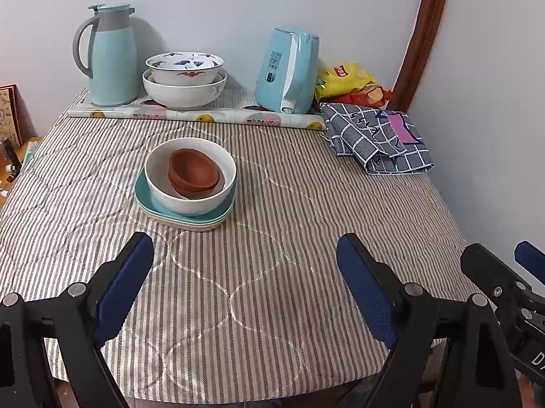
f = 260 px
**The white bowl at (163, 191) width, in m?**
0.122 m.

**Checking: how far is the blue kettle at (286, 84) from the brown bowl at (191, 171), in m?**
0.315 m.

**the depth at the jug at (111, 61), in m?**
0.494 m.

